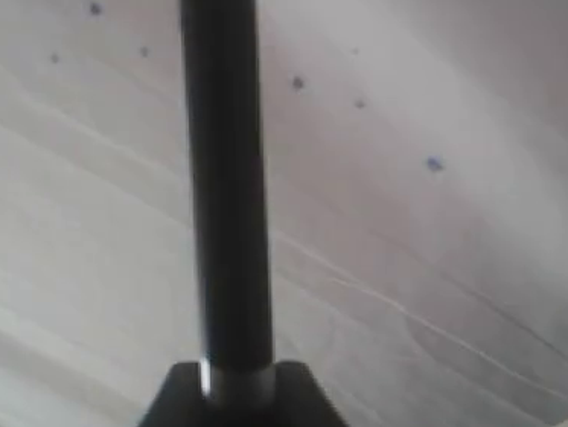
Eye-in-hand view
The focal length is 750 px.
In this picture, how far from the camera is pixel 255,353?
9 cm
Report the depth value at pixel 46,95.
57 cm
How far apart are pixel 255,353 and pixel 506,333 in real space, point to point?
54 cm
